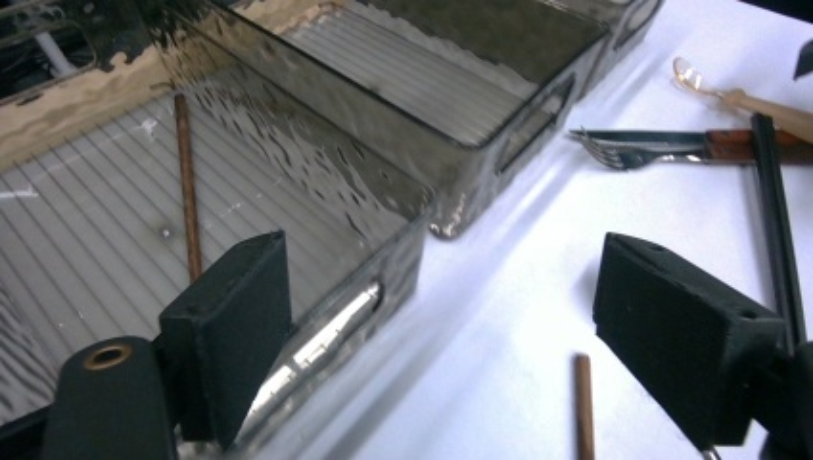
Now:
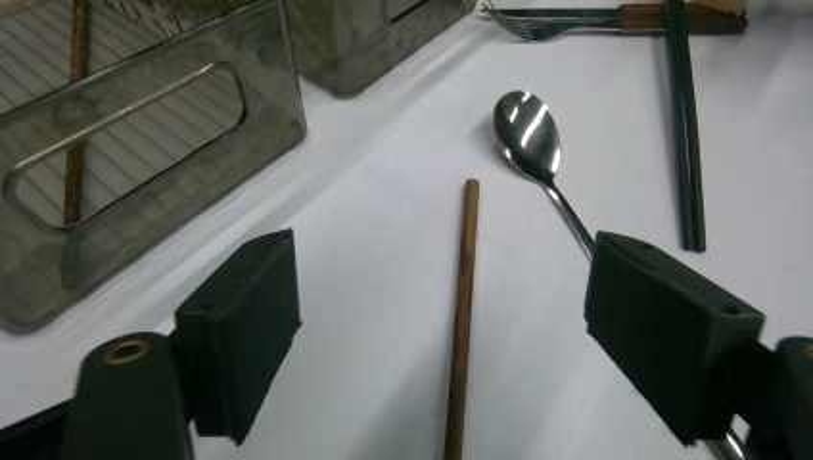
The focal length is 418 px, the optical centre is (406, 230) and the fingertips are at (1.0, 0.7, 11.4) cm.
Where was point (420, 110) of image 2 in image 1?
[522, 257]
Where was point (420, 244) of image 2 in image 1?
[538, 429]
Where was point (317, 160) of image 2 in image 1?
[428, 318]
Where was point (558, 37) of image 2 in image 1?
[649, 166]
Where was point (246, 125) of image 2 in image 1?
[377, 311]
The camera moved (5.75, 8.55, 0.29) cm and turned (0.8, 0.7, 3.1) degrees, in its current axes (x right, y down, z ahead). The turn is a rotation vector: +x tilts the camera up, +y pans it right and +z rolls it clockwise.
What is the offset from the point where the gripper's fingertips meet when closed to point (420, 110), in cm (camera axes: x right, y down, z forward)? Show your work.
Same point in image 1: (522, 257)
Lens distortion: small
Corrected for the turn = (522, 257) rotated by (-0.8, -0.7, -3.1) degrees = (518, 257)
Parallax in y = 257 − 110 = 147 px
Pixels from centre = 257 − 230 = 27 px
Depth = (focal length × move down − pixels from centre × move ahead) ÷ parallax = (418 × 8.55 − 27 × 0.29) ÷ 147 = (3573.9 − 7.83) ÷ 147 = 3566.07 ÷ 147 = 24.3 cm
Right of the camera = (x − centre x) × depth ÷ focal length = (420 − 406) × 24.3 ÷ 418 = 0.8 cm
Down from the camera = (y − centre y) × depth ÷ focal length = (110 − 230) × 24.3 ÷ 418 = -7.0 cm
Offset = (right, down, depth) − fingertips = (0.8, -7.0, 24.3) − (1.0, 0.7, 11.4) = (-0.2, -7.7, 12.9) cm
Is that point where the fingertips would close? no
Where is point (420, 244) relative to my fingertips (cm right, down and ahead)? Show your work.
Same point in image 1: (538, 429)
Lens distortion: small
Corrected for the turn = (538, 429) rotated by (-0.8, -0.7, -3.1) degrees = (544, 428)
Parallax in y = 428 − 244 = 184 px
Pixels from centre = 428 − 230 = 198 px
Depth = (focal length × move down − pixels from centre × move ahead) ÷ parallax = (418 × 8.55 − 198 × 0.29) ÷ 184 = (3573.9 − 57.42) ÷ 184 = 3516.48 ÷ 184 = 19.1 cm
Right of the camera = (x − centre x) × depth ÷ focal length = (420 − 406) × 19.1 ÷ 418 = 0.6 cm
Down from the camera = (y − centre y) × depth ÷ focal length = (244 − 230) × 19.1 ÷ 418 = 0.6 cm
Offset = (right, down, depth) − fingertips = (0.6, 0.6, 19.1) − (1.0, 0.7, 11.4) = (-0.4, -0.1, 7.7) cm
Is that point where the fingertips would close? no
